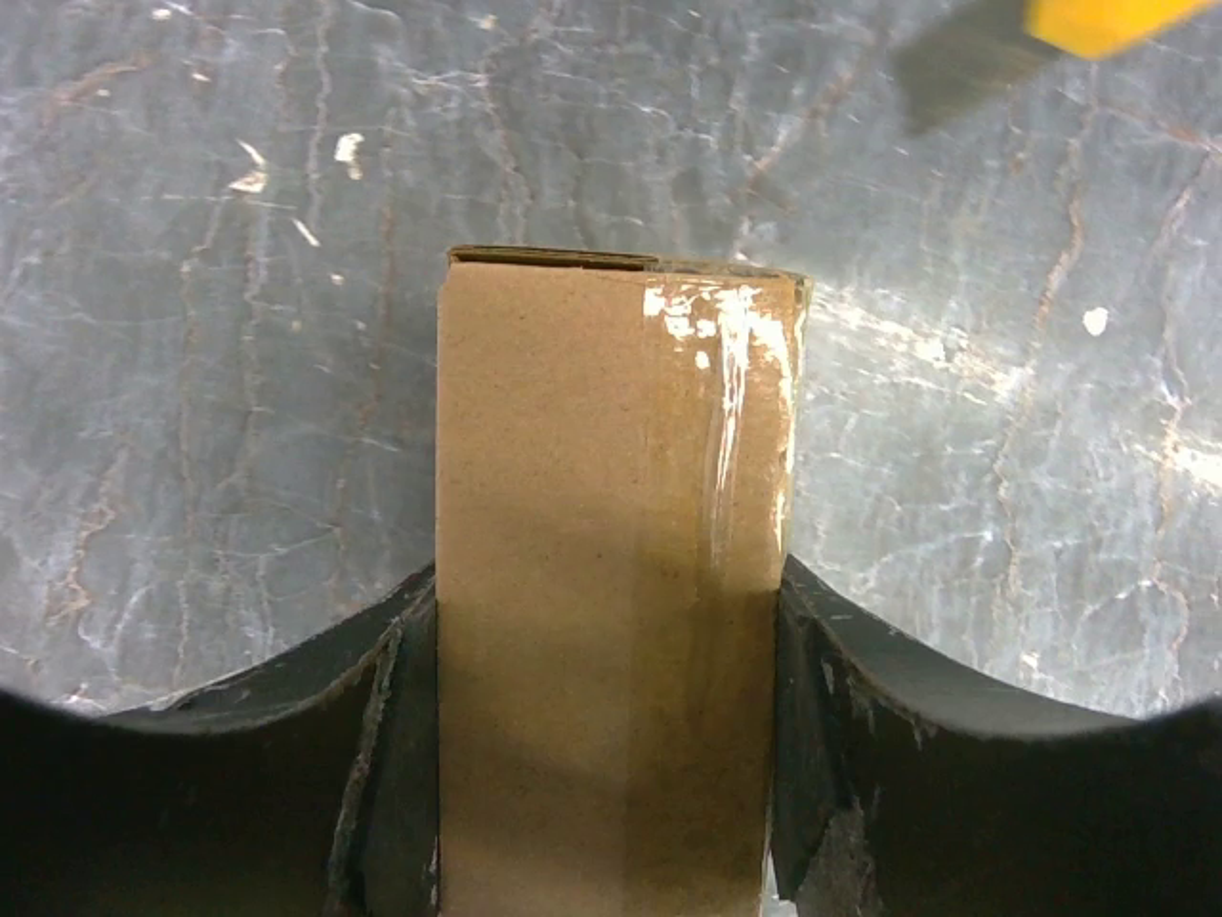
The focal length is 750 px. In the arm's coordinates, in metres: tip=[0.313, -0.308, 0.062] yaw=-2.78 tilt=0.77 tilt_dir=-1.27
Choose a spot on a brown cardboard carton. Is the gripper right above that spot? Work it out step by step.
Brown cardboard carton: pixel (617, 386)
Where the gripper would land: (610, 558)
Offset right in the picture ≈ -0.001 m
Offset up in the picture ≈ 0.035 m
Picture right, in the arm's axes = (cos(yaw), sin(yaw)) = (cos(-2.78), sin(-2.78)) = (-0.935, -0.354)
Picture up, in the arm's axes = (-sin(yaw), cos(yaw)) = (0.354, -0.935)
Move = offset right · picture right + offset up · picture up = -0.001 · (-0.935, -0.354) + 0.035 · (0.354, -0.935) = (0.013, -0.032) m
Goal = tip + move = (0.313, -0.308) + (0.013, -0.032) = (0.326, -0.340) m
Distance to move = √(0.013² + (-0.032)²) = 0.035 m
Lined up (within 0.02 m)? 0.035 ≥ 0.02, so no
